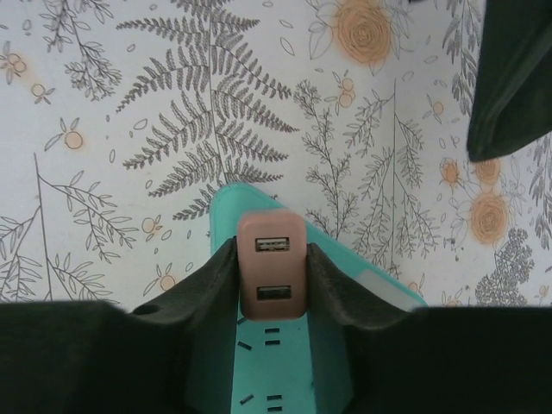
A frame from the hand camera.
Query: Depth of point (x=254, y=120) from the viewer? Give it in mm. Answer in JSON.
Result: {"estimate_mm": 202}
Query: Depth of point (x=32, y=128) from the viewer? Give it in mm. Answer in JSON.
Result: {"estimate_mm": 165}
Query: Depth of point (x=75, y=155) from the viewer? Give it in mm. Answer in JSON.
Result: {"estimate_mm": 171}
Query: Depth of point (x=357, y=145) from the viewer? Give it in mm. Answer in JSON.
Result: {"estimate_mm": 226}
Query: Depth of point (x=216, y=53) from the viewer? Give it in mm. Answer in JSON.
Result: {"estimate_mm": 193}
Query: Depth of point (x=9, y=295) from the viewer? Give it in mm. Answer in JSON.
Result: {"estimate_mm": 164}
